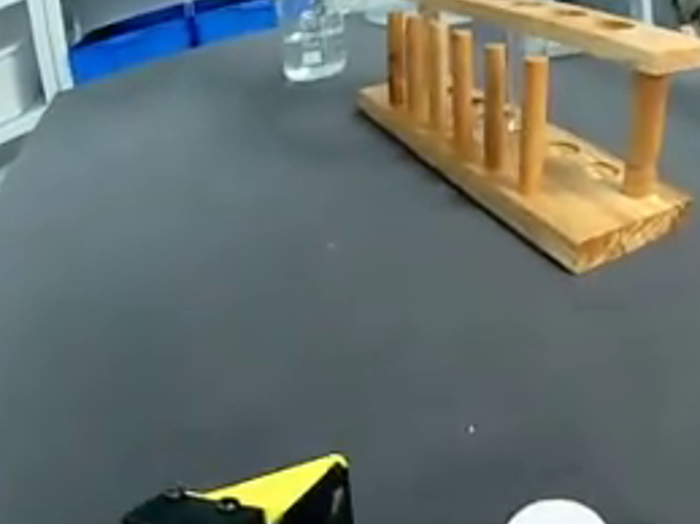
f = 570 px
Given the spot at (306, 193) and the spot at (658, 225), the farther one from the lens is the spot at (306, 193).
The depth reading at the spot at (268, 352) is 20 cm.
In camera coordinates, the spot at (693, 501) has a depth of 12 cm.
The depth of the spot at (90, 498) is 16 cm.
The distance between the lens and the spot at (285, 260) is 25 cm.
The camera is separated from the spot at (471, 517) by 13 cm.
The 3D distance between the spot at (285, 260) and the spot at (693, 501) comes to 18 cm.
